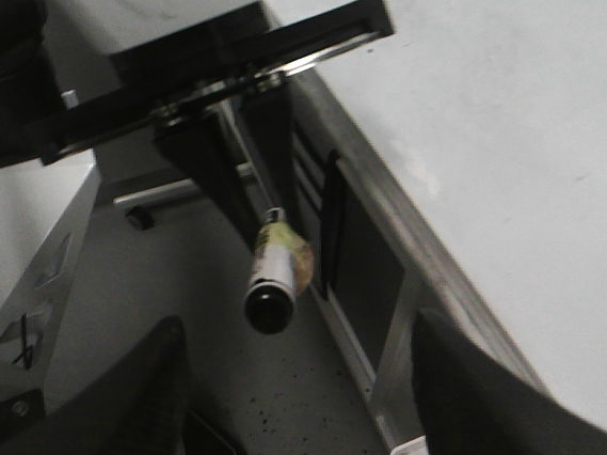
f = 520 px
Compare the depth of the point at (x=75, y=136) and the board near (x=512, y=124). Which is farther? -> board near (x=512, y=124)
Compare the depth of the point at (x=557, y=187) and the point at (x=302, y=333). Which is farther? -> point at (x=302, y=333)
Compare the depth of the point at (x=232, y=66) and the point at (x=143, y=253). Which is farther? -> point at (x=143, y=253)
